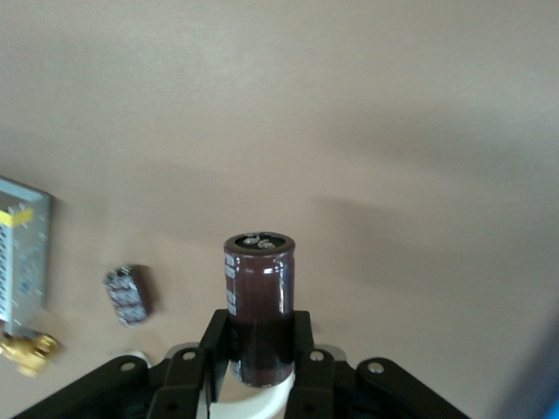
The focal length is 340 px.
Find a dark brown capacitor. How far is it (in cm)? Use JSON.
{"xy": [259, 305], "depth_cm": 14.2}
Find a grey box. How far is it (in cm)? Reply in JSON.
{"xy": [23, 253], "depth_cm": 28.8}
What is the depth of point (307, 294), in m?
0.290
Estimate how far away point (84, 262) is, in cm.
31.4
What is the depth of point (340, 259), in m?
0.275
